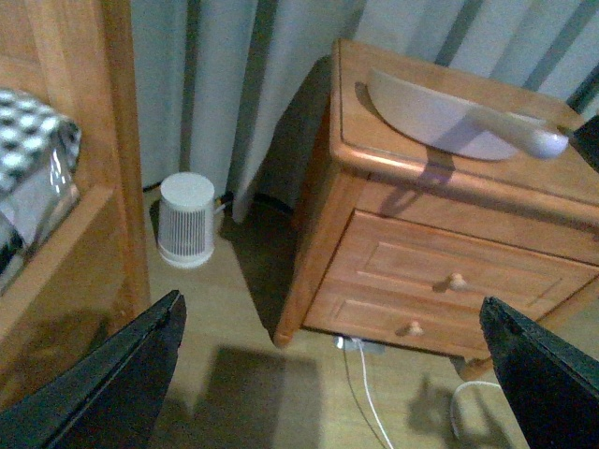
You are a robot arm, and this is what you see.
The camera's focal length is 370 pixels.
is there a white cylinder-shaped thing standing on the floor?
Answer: yes, there is
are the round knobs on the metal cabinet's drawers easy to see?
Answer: the knobs are visible, but the cabinet looks wooden rather than metal.
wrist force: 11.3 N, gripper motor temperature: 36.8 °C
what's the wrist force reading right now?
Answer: the wrist force is reading 11.3 N.
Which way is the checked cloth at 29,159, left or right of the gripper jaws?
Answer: Left.
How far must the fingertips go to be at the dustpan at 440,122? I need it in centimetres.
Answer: 37.5 cm.
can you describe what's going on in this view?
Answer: a wooden cabinet with drawers stands in a room, with a pale scoop-like object with a handle lying on top. a white cylinder and some white cable are on the floor, and there's a wooden frame with checked fabric on the left. dark gripper fingers show at the lower edges.
